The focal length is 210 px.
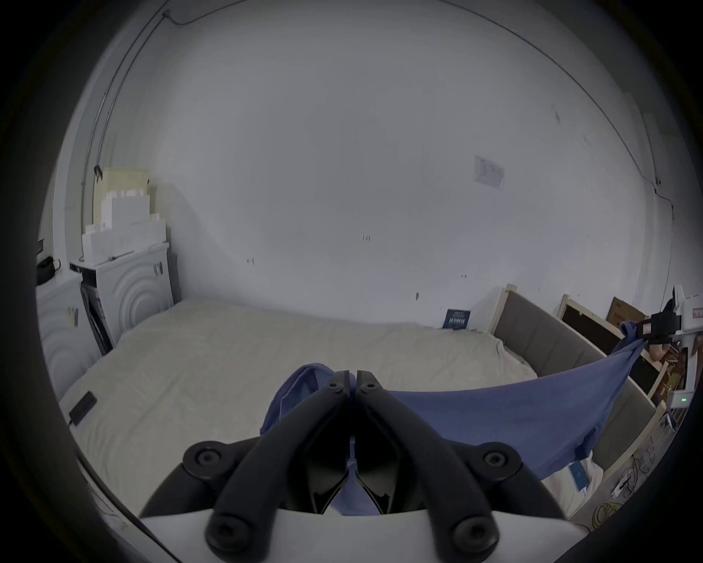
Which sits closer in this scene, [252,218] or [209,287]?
[252,218]

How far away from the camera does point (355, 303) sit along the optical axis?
1174 millimetres

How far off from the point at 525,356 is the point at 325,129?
1.57 meters

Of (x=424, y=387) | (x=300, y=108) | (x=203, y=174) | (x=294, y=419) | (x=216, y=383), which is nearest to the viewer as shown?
(x=294, y=419)

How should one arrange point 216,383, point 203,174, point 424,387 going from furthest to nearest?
point 203,174, point 424,387, point 216,383

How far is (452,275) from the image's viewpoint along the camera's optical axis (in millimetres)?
1118

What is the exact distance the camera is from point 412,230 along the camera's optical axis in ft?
3.44

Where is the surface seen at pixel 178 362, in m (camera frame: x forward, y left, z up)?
(0.573, 0.665, -0.305)

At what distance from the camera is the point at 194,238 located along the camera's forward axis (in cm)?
105.8

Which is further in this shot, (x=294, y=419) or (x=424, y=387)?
(x=424, y=387)

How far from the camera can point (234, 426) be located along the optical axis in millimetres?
429

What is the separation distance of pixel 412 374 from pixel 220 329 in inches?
34.69

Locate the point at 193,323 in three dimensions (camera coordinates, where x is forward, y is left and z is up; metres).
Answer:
(0.825, 0.792, -0.202)

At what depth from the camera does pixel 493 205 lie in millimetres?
984

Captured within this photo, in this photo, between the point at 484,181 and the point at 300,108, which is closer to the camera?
the point at 300,108

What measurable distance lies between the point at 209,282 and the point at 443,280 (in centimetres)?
145.6

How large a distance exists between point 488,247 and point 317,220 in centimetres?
100.1

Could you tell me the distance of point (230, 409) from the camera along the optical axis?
478 millimetres

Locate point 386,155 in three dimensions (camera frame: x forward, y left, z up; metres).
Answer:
(0.930, -0.173, 0.648)

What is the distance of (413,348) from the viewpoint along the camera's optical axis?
3.102 feet

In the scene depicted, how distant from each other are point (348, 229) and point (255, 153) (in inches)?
26.99

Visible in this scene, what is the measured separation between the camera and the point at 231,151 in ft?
2.97

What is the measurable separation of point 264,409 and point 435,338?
2.935ft
